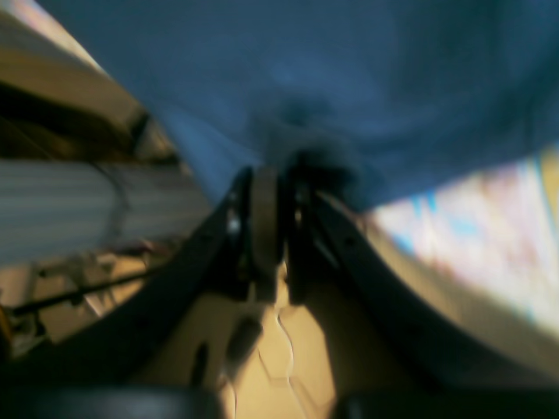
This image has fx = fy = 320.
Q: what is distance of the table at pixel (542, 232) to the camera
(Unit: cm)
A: about 14.5 cm
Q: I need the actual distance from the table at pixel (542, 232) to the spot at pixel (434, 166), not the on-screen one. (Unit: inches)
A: about 2.3 in
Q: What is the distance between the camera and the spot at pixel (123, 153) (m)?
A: about 1.179 m
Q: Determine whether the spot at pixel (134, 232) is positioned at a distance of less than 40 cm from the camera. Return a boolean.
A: true
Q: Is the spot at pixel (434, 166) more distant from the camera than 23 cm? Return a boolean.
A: false
